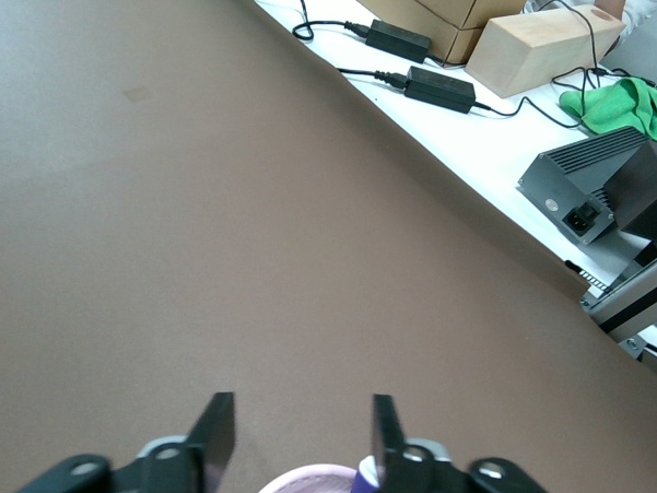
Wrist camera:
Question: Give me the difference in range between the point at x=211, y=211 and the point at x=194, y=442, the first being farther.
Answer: roughly 289 mm

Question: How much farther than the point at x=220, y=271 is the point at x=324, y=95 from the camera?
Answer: roughly 212 mm

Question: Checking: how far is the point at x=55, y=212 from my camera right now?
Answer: roughly 371 mm

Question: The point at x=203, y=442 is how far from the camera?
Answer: roughly 121 mm

